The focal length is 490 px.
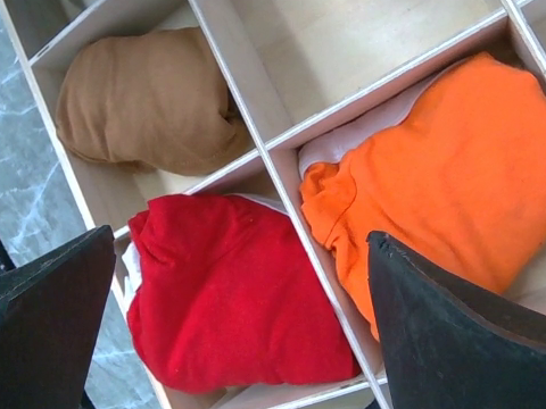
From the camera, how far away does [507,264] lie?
0.197 m

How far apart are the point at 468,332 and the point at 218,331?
0.161 m

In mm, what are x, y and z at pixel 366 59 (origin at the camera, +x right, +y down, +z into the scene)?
(46, -71, 240)

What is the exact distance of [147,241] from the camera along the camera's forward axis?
21.6 cm

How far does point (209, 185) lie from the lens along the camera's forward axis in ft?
0.767

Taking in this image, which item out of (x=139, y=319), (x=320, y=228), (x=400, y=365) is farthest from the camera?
(x=139, y=319)

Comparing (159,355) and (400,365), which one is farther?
(159,355)

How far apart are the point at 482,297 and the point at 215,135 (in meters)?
0.172

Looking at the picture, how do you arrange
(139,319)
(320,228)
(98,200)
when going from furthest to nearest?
(98,200) > (139,319) > (320,228)

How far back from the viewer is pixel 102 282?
0.456 feet

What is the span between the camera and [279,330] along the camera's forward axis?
0.220 meters

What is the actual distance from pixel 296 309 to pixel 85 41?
0.186 metres

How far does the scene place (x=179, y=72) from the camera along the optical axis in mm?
240

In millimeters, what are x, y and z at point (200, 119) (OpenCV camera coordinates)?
(-35, -41, 238)

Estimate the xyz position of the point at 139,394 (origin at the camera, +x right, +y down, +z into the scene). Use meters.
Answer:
(-0.089, 0.126, 0.330)

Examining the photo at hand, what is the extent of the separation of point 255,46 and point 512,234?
15.7 centimetres

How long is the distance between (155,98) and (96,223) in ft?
0.250

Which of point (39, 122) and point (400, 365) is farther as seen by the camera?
point (39, 122)

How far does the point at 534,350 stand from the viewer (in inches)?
2.46

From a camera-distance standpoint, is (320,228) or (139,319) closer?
(320,228)

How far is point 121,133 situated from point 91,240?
0.446 feet

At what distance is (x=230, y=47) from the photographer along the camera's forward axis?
23.4cm

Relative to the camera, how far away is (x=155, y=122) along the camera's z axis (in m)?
0.246
